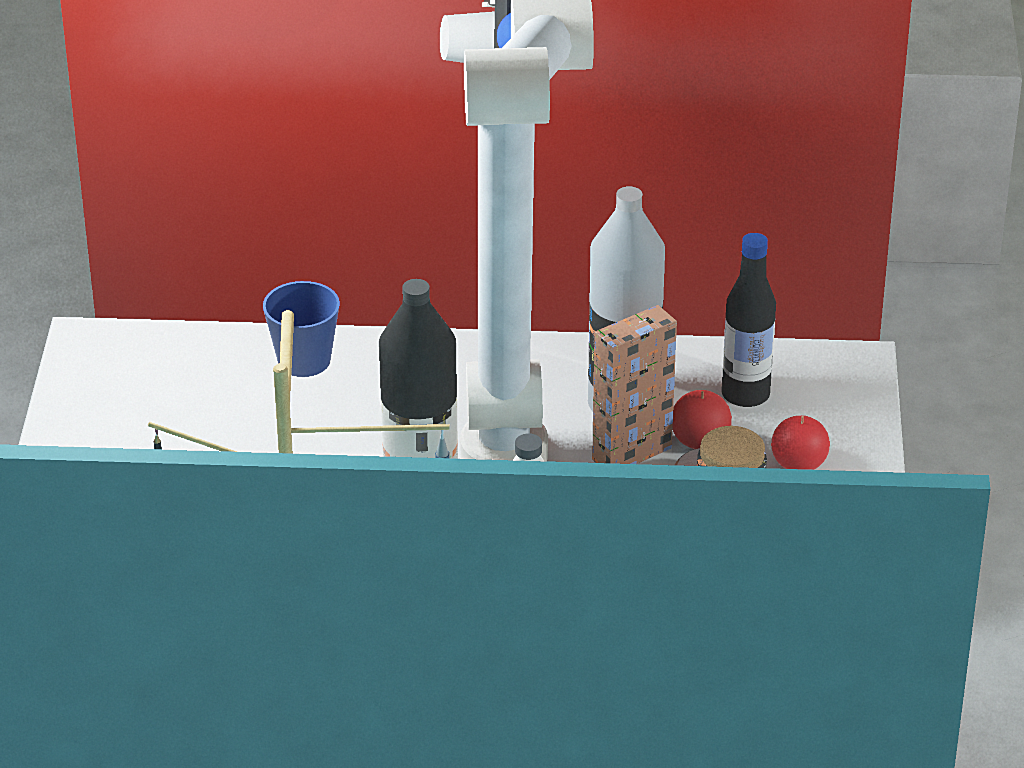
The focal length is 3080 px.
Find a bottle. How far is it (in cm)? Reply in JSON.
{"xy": [418, 377], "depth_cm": 346.0}
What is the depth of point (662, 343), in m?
3.58
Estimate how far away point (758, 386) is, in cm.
374.2
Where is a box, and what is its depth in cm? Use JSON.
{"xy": [634, 388], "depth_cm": 359.6}
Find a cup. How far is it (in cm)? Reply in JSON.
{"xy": [308, 324], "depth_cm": 349.4}
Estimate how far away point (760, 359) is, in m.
3.71
